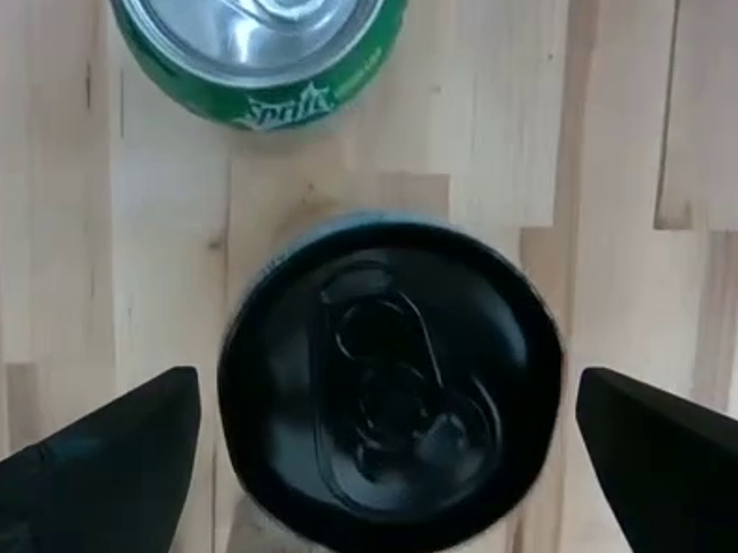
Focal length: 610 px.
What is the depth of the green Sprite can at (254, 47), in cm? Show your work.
Actual size ≈ 5.3 cm
Endpoints: (131, 47), (391, 47)
Apparent size = 391 − 131 = 260 px
Depth = focal length × actual size ÷ apparent size = 610 × 5.3 ÷ 260 = 12.4 cm
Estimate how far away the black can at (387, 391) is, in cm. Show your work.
Actual size ≈ 5.4 cm
Endpoints: (321, 544), (458, 231)
Apparent size = √((458 − 321)² + (544 − 231)²) = 342 px
Depth = focal length × actual size ÷ apparent size = 610 × 5.4 ÷ 342 = 9.6 cm
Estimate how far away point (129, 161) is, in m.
0.233
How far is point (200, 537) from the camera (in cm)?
25.9
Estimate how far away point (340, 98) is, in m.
0.132
